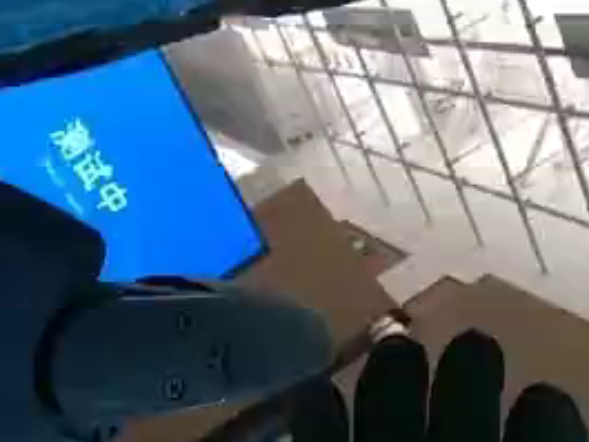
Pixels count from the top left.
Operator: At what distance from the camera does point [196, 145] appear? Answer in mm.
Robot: 1291 millimetres.
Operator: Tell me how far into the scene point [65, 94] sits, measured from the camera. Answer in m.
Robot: 1.213 metres.
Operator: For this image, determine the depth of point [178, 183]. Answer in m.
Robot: 1.285 metres.
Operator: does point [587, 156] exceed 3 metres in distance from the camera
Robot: Yes.
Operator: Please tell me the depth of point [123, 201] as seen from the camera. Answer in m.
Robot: 1.258 metres.
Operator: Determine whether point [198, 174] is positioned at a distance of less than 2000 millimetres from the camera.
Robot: Yes.
